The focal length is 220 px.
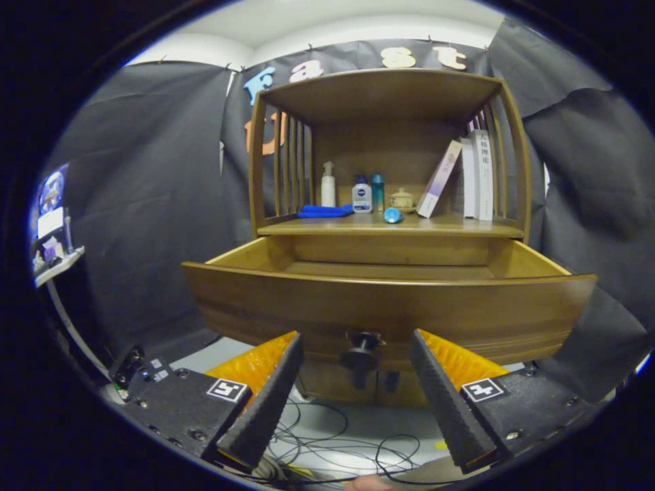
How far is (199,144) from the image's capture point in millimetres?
975

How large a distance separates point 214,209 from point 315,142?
30.82 inches

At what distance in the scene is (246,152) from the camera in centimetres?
109.8

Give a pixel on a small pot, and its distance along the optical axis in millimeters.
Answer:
(402, 199), 586 millimeters

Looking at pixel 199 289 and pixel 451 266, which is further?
pixel 451 266

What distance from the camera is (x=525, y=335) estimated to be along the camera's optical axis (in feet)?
0.405

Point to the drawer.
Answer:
(389, 311)

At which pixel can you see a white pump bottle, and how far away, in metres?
[328,185], 0.675 metres

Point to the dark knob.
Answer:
[361,348]

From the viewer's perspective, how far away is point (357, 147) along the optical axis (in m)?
0.655

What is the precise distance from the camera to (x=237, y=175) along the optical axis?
1.153m

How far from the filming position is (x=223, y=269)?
0.213 meters

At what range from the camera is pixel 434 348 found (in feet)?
0.348

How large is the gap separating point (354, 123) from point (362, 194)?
0.972 ft

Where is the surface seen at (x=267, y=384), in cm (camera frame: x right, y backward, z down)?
(-3.2, -8.0, 7.4)

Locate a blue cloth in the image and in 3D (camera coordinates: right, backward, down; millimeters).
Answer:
(324,211), at (-10, -607, -108)

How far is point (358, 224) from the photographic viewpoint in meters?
0.431

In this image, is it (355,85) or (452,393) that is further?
(355,85)

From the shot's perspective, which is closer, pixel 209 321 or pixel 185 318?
pixel 209 321

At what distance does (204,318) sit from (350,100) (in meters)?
0.638

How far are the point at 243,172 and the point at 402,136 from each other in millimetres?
895

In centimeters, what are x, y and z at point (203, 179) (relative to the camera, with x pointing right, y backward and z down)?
(-72.5, -105.1, -42.9)
